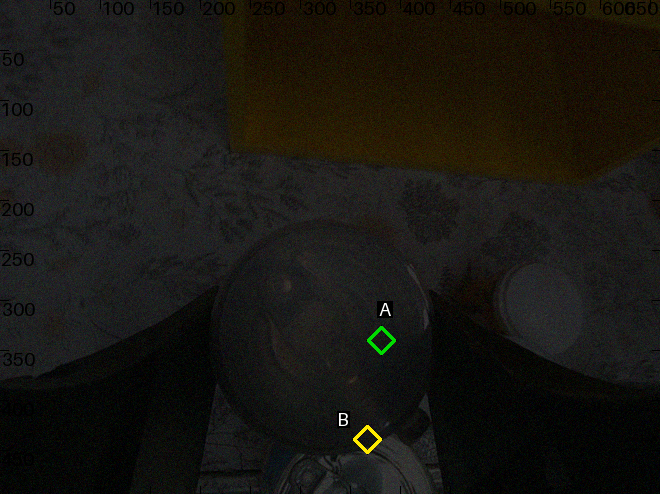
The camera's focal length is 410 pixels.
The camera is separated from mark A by 11.2 centimetres.
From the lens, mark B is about 10.5 centimetres away.
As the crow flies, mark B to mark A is 2.6 centimetres.
